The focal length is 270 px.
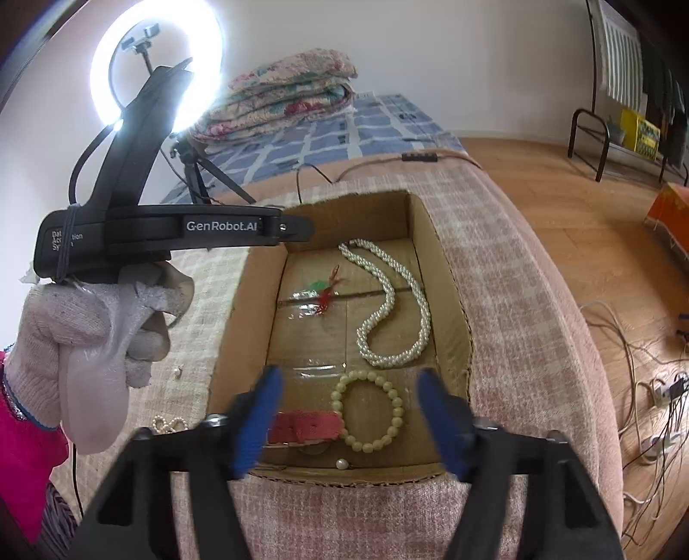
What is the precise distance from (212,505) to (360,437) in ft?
0.503

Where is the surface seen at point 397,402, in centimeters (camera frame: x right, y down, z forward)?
(3.8, 7.6, 18.4)

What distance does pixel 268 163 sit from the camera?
25.58 inches

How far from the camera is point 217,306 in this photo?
30.5cm

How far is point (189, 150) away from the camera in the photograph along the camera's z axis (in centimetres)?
33.1

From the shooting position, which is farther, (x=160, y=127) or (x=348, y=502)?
(x=348, y=502)

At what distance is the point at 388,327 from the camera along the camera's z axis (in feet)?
0.766

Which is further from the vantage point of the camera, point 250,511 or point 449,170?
point 449,170

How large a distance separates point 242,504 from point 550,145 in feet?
7.069

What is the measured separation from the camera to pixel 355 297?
0.261 metres

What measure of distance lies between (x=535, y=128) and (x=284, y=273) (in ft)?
6.277

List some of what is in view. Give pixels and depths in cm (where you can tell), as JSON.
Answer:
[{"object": "cardboard box", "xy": [447, 276], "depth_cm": 18.7}, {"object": "bead bracelet", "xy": [367, 412]}, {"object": "pearl necklace", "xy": [387, 302]}]

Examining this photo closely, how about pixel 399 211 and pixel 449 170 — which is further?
pixel 449 170

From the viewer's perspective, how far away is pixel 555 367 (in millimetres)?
169

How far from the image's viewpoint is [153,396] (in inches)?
9.32

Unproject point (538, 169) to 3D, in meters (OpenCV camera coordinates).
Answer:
(0.992, -0.674, 0.979)

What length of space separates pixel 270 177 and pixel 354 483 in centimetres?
63.4

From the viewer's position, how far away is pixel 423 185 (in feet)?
1.252
